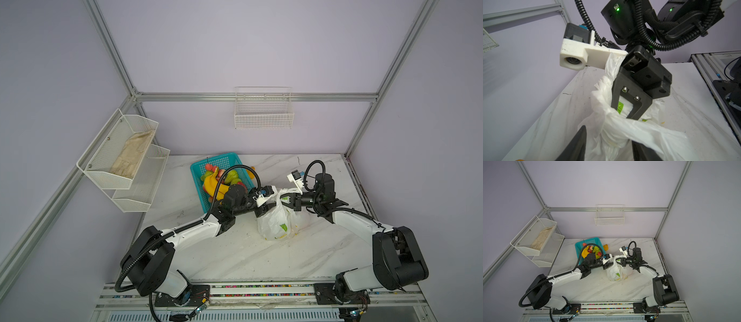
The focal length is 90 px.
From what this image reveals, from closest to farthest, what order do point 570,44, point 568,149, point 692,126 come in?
point 568,149, point 570,44, point 692,126

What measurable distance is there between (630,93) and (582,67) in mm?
73

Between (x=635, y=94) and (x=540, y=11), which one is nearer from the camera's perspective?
(x=635, y=94)

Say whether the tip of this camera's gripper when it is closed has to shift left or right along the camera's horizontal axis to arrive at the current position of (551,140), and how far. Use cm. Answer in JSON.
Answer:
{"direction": "left", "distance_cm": 22.2}

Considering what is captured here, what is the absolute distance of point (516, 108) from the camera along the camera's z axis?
390 mm

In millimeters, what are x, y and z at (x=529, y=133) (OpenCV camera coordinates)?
(-349, 221, 394)

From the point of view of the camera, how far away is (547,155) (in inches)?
12.15

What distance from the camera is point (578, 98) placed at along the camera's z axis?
0.482 metres

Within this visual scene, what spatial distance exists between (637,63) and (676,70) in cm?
45.6

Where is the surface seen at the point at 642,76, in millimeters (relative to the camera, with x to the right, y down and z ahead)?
(42, -4, 116)

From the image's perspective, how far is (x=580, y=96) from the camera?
490mm

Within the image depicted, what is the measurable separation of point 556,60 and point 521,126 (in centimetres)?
34.7

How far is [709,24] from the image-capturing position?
11.4 centimetres

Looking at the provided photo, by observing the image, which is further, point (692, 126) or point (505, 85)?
point (505, 85)

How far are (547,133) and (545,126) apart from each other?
46 mm

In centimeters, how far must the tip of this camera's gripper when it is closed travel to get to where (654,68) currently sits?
8.2

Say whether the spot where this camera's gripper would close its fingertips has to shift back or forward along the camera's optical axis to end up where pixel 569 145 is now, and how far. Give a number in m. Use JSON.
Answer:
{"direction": "back", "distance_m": 0.026}

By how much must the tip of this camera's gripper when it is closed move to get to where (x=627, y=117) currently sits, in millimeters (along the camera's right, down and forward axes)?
(25, -2, 31)

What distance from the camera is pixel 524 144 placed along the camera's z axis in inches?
14.18

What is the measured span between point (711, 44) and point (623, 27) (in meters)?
0.597

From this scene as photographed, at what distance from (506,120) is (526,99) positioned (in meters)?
0.093

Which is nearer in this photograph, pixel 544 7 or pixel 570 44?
pixel 570 44

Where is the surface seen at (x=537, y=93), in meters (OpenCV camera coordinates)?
(-0.369, 0.071, 0.465)

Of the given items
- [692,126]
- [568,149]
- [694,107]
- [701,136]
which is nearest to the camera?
[568,149]

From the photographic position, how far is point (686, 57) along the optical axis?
20.83 inches

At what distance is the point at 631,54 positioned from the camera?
0.377 ft

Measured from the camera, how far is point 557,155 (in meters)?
0.302
